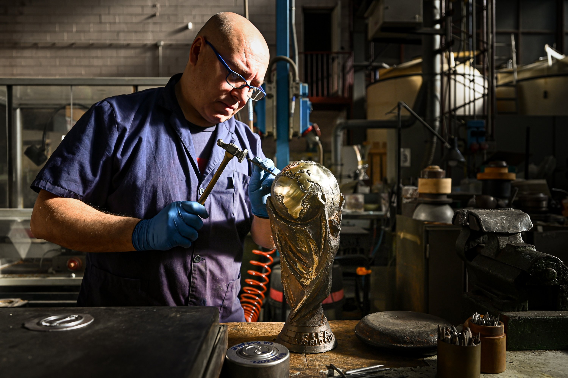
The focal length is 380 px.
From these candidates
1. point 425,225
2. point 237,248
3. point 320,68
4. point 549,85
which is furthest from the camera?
point 320,68

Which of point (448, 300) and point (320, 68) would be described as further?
point (320, 68)

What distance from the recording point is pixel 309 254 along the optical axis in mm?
996

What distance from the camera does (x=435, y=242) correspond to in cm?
198

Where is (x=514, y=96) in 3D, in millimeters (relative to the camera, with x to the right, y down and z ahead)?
(3896, -1563, 6379)

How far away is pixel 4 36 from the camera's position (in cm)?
663

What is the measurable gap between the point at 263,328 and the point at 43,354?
69 cm

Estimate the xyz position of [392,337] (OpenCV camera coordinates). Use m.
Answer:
(0.27, 0.38, 0.95)

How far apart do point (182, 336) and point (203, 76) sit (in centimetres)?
85

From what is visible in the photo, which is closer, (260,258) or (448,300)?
(448,300)

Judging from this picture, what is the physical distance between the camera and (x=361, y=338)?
3.31 ft

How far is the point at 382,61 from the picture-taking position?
8.61 metres

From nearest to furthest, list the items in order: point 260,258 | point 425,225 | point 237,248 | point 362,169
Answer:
point 237,248, point 425,225, point 260,258, point 362,169

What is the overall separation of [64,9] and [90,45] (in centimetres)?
71

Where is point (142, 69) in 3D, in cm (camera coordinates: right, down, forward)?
(-250, -212, 668)

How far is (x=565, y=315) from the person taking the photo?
1.00 metres

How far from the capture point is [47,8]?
6.53 m

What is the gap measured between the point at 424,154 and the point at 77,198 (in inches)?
209

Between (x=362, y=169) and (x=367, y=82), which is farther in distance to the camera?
(x=367, y=82)

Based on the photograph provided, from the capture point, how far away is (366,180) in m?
6.00

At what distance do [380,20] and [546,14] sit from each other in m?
6.11

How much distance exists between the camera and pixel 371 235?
3617 mm

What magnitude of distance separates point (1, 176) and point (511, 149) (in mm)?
6123
